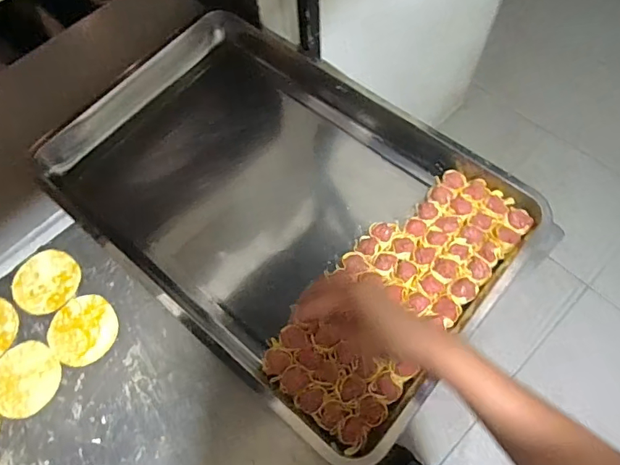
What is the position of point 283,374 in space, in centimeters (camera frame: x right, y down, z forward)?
(-2.9, 15.6, 50.2)

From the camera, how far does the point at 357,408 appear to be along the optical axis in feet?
1.583

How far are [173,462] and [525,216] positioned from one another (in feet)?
1.631

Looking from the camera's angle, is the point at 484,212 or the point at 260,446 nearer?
the point at 260,446

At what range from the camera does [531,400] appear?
0.368m

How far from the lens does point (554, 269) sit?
1405 mm

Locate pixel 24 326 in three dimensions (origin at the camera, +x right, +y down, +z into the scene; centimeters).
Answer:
(-35.8, 11.8, 57.2)

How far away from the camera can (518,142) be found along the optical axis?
1758 millimetres

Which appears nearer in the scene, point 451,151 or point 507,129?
point 451,151

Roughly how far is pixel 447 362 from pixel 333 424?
15.8 cm

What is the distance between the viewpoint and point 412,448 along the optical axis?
1.245 metres

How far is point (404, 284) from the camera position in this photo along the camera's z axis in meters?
0.540

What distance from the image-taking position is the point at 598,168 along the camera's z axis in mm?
1627

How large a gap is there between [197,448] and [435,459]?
3.063 ft

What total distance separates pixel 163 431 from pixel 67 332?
177 mm

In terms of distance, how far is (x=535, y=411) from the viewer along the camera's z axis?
360 millimetres

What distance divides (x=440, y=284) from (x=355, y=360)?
133 millimetres

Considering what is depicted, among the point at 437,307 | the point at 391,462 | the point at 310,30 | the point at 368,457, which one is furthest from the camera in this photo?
the point at 391,462

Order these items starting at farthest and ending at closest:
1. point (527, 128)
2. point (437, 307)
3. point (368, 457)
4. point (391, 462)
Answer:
point (527, 128)
point (391, 462)
point (437, 307)
point (368, 457)

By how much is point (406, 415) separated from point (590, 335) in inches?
45.49

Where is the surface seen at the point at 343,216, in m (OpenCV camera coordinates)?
(0.089, -0.042, 1.221)

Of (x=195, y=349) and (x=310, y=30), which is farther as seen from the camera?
(x=310, y=30)

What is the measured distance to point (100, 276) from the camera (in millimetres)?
604
